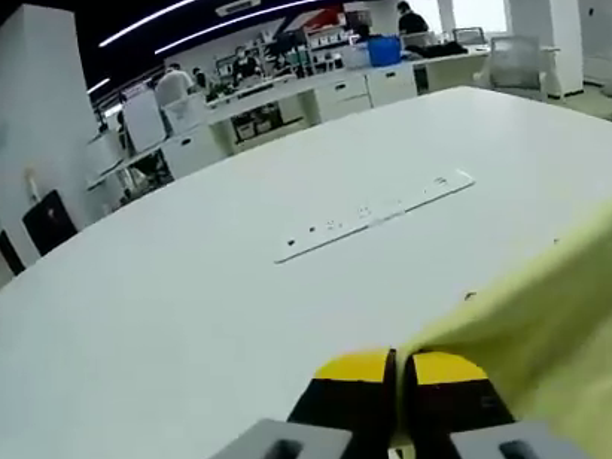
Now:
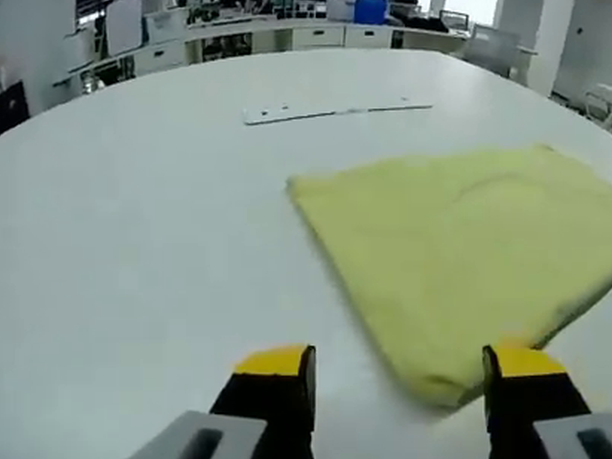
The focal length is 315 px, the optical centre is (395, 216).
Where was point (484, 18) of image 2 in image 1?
[497, 26]
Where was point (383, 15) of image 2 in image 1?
[399, 53]
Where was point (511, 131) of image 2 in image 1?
[569, 190]
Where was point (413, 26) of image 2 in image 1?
[431, 55]
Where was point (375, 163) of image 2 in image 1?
[426, 302]
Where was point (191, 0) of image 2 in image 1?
[209, 76]
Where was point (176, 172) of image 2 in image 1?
[214, 340]
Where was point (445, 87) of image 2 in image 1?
[485, 140]
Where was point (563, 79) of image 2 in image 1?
[591, 67]
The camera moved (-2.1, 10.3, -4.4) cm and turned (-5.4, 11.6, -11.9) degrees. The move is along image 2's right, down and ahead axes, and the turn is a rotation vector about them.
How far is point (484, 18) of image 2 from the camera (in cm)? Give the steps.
Match in image 1: (497, 26)
Lens distortion: too large to triangulate
Depth by eye ≈ 440.7 cm
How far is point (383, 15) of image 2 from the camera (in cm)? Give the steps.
Match in image 1: (399, 53)
Lens distortion: too large to triangulate
Depth by eye ≈ 219.8 cm
